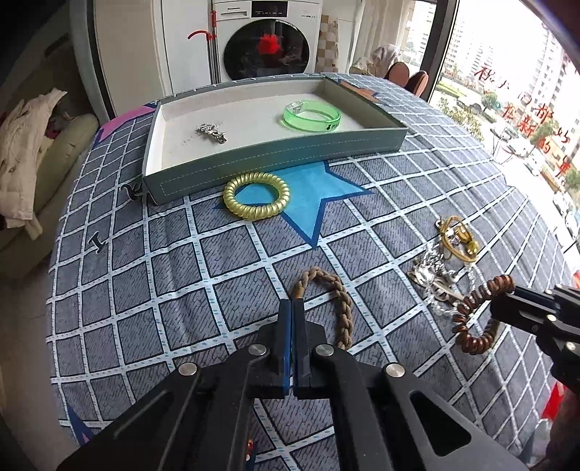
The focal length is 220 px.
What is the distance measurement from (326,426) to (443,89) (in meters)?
5.63

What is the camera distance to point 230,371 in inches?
2.48

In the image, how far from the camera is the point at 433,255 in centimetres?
16.3

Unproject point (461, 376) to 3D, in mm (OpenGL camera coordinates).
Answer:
(125, -96, -109)

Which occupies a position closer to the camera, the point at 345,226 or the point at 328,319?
the point at 328,319

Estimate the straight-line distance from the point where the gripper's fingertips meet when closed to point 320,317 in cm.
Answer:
2.0

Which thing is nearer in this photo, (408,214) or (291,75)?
(408,214)

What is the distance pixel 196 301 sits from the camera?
5.25 inches

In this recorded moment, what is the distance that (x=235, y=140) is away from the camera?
229 mm

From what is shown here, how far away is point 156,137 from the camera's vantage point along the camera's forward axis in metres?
0.21

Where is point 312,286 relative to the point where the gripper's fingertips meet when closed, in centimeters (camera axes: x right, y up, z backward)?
(1.4, 1.0, -1.6)

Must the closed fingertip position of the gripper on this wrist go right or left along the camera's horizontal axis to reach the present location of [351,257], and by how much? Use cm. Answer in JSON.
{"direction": "right", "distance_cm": 4.3}

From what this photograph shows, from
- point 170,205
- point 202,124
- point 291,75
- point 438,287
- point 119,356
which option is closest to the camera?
point 119,356

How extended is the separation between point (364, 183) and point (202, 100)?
279 millimetres

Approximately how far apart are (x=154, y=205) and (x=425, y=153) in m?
0.34

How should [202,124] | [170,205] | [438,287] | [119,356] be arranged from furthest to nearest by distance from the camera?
[202,124]
[170,205]
[438,287]
[119,356]

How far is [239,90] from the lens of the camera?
288 mm

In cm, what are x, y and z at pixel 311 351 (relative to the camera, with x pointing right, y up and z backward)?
(0.7, -3.9, -7.8)

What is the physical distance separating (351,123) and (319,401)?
32.0 centimetres

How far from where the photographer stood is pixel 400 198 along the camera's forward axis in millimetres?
199

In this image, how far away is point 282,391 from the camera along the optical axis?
62 mm

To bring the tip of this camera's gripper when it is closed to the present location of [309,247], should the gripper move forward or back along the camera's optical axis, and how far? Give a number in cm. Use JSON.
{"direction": "forward", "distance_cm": 3.1}

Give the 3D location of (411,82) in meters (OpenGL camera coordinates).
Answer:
(0.572, 0.793, -0.736)

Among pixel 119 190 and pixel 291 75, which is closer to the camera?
pixel 119 190

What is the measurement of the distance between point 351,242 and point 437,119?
1.420 ft

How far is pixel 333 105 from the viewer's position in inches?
12.05

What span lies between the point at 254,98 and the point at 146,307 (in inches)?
13.47
